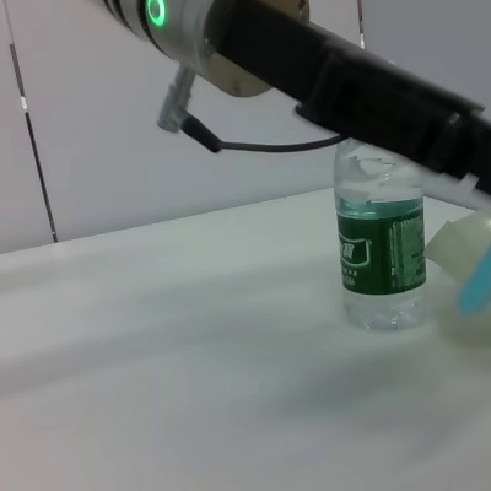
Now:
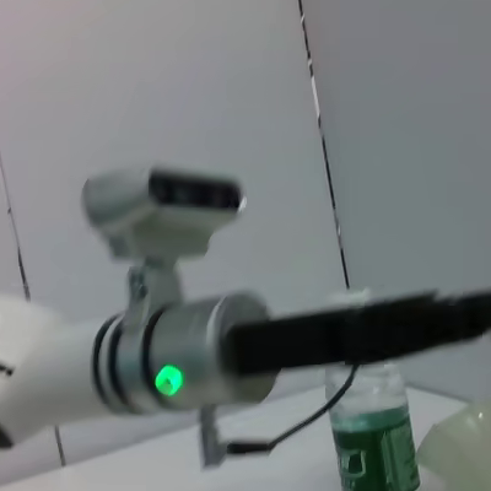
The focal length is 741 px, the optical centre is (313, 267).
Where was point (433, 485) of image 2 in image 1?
[441, 282]
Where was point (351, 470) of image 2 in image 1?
[354, 260]
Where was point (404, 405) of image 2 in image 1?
[417, 199]
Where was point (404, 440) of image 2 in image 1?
[414, 233]
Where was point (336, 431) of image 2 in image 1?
[341, 217]
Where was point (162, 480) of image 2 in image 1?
[157, 262]
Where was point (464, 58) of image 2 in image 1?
out of view
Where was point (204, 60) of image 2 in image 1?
out of view
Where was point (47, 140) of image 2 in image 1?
out of view
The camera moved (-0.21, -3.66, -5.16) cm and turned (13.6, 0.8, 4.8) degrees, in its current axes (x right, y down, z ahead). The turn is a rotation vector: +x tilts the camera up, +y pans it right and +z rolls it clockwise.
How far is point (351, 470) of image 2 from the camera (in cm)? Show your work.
Match in image 1: (354, 260)
Lens distortion: small
Corrected for the turn = (354, 260) rotated by (-13.6, -0.8, -4.8) degrees = (351, 435)
Shift in y = 435 - 470 = -35 px
Pixels from centre = 435 - 267 = 168 px
Depth = (focal length * move down - pixels from centre * move ahead) / shift = (741 * (-3.66) - 168 * (-5.16)) / (-35) = (-2712.06 - (-866.88)) / (-35) = -1845.18 / (-35) = 52.7 cm
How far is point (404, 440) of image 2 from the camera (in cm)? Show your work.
Match in image 1: (414, 233)
Lens distortion: small
Corrected for the turn = (414, 233) rotated by (-13.6, -0.8, -4.8) degrees = (409, 402)
Shift in y = 402 - 440 = -38 px
Pixels from centre = 402 - 267 = 135 px
Depth = (focal length * move down - pixels from centre * move ahead) / shift = (741 * (-3.66) - 135 * (-5.16)) / (-38) = (-2712.06 - (-696.6)) / (-38) = -2015.46 / (-38) = 53.0 cm
